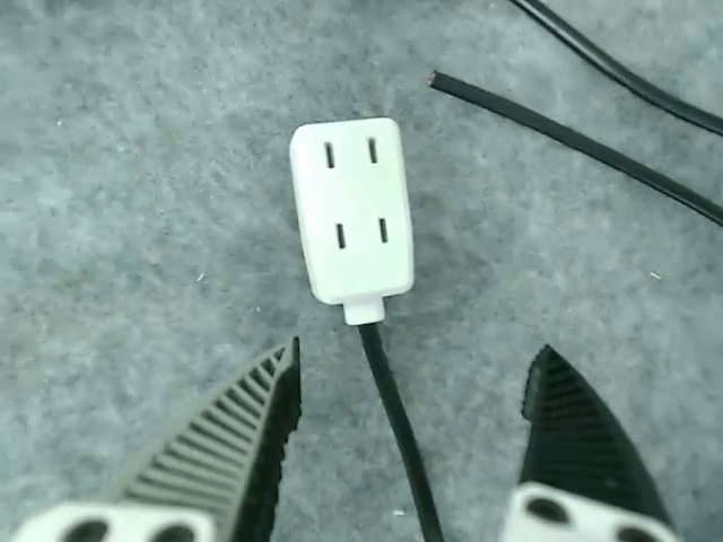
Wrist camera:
nearer to lens (the outlet socket located at (351, 210) / point (246, 489))	point (246, 489)
distance camera to point (569, 261)	17.5 cm
sensor-to-point (564, 302) distance	17.4 cm
3D dist the outlet socket located at (351, 210) to point (101, 256)	7.3 cm
additional distance point (101, 256) beyond point (638, 522)	7.3 cm
point (76, 131) distance from lens	14.7 cm
direct distance point (76, 131)–point (564, 302)	16.1 cm
